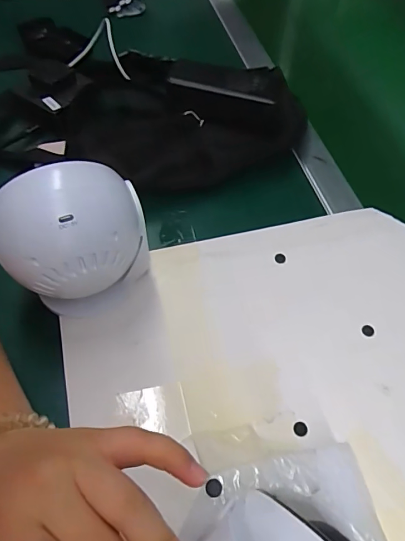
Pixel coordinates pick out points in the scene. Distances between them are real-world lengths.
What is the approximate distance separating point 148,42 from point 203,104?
325 millimetres

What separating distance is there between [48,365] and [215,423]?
0.553 ft

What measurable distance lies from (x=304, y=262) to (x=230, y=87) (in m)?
0.22

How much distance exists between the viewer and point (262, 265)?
1.333ft

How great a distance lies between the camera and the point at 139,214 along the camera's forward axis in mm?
338

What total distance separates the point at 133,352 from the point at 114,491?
0.17 m

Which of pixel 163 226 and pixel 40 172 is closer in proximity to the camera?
pixel 40 172

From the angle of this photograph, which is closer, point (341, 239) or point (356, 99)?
point (341, 239)

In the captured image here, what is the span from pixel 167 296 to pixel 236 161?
0.534 feet

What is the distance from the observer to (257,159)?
0.45 metres

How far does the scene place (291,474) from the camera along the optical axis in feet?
0.87

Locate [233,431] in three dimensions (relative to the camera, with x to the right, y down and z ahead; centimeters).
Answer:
(2.3, 11.7, 31.0)

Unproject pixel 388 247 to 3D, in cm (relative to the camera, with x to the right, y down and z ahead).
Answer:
(18.0, -2.3, 41.3)

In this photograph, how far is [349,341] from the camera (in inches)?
14.34

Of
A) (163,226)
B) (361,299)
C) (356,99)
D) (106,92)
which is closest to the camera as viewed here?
(361,299)

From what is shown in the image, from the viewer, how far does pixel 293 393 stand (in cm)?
33.4

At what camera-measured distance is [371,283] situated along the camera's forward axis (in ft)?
1.30

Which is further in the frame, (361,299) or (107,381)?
(361,299)

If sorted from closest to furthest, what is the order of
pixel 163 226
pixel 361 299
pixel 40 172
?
1. pixel 40 172
2. pixel 361 299
3. pixel 163 226

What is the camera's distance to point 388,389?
33.9cm

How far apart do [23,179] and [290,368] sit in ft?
0.80

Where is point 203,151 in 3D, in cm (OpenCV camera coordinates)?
(0.1, -12.4, 44.9)

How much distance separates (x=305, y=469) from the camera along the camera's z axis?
0.27m
